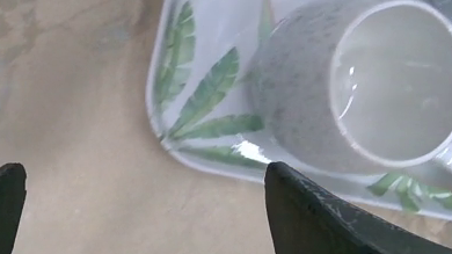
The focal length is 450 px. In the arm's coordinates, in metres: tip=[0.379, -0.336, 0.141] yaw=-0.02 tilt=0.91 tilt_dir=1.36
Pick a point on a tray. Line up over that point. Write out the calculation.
Tray: pixel (181, 64)
Going straight down, the gripper lands at: (105, 150)
Error right in the picture ≈ 0.044 m
Error up in the picture ≈ 0.051 m
Picture right, in the arm's axes = (cos(yaw), sin(yaw)) = (cos(-0.02), sin(-0.02)) = (1.000, -0.020)
Picture up, in the arm's axes = (-sin(yaw), cos(yaw)) = (0.020, 1.000)
Move = error right × picture right + error up × picture up = 0.044 × (1.000, -0.020) + 0.051 × (0.020, 1.000) = (0.045, 0.050) m
New position = tip + move = (0.379, -0.336) + (0.045, 0.050) = (0.424, -0.286) m
Distance to move = √(0.045² + 0.050²) = 0.067 m
Already lined up (within 0.02 m)? 0.067 ≥ 0.02, so no
